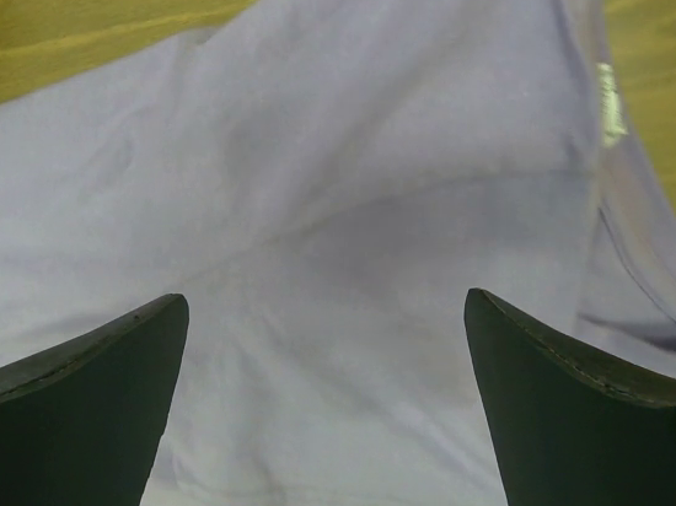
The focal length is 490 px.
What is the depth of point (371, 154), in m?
0.20
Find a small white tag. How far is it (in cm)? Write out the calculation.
Position in the image: (609, 103)
Opposite edges: (610, 66), (615, 144)
Size in the image = √((615 − 610)² + (144 − 66)²) = 78 px
Real size ≈ 2.9 cm
Distance from the camera = focal length × real size ÷ size in the image = 490 × 2.9 ÷ 78 = 18.2 cm
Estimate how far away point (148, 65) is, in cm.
20.2
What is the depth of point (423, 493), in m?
0.23
